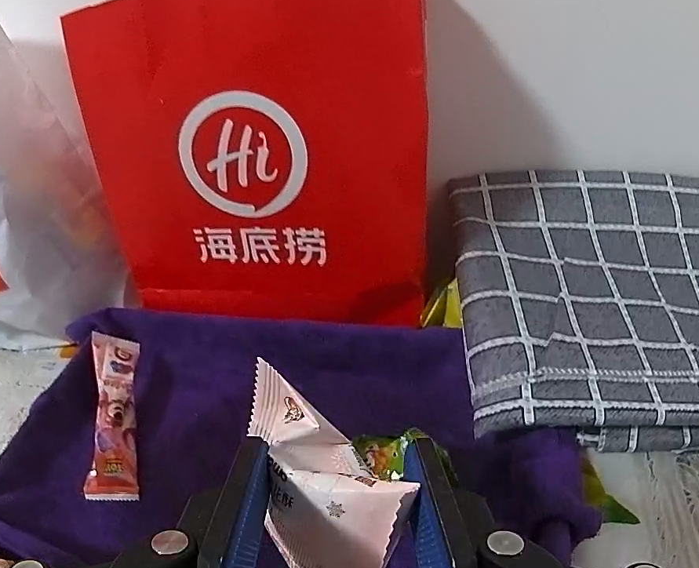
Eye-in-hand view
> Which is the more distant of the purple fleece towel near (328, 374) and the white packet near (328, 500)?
purple fleece towel
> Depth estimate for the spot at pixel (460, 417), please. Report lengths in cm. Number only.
28.9
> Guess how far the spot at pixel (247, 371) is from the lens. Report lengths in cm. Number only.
33.8
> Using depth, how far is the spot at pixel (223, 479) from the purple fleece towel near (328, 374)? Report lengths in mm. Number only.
105
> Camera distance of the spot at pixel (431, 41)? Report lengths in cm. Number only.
33.7
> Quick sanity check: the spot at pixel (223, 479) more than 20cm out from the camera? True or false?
True.
